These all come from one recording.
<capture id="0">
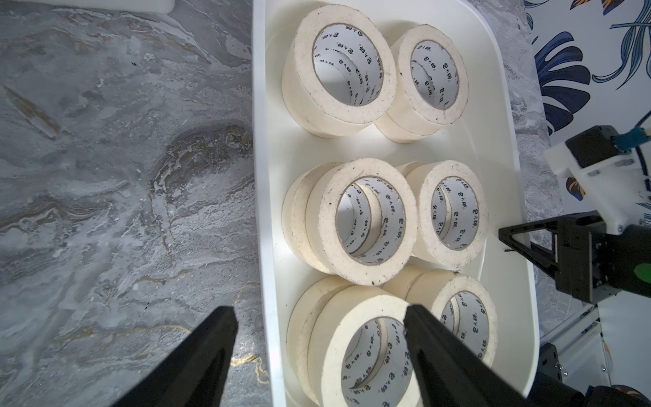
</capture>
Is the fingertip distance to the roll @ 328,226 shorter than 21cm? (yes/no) Yes.
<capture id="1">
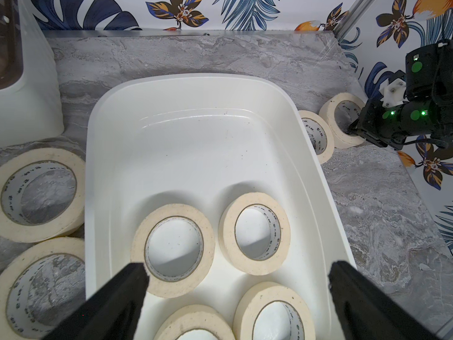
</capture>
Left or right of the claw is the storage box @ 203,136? Left.
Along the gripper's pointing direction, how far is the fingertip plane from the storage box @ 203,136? 31.2cm.
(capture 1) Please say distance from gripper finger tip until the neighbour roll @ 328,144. 39.8cm.
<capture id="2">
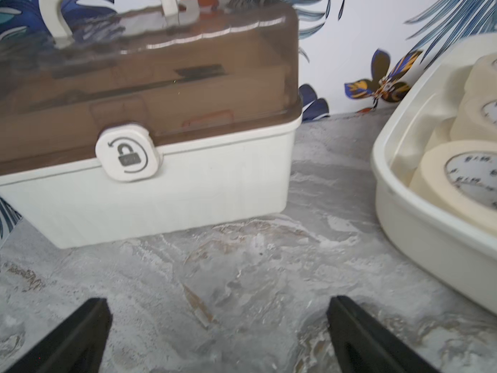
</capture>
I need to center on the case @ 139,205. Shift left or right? Left.
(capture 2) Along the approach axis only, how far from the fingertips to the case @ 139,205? 16.3cm.
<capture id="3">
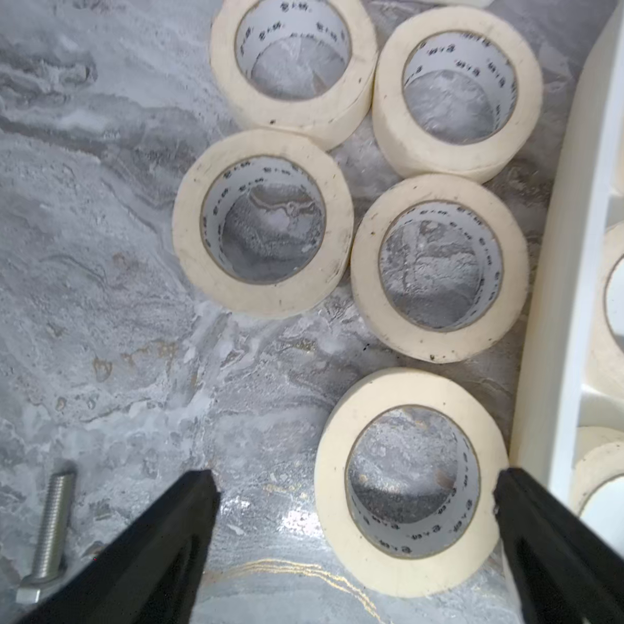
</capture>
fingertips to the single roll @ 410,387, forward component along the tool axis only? 10.3cm.
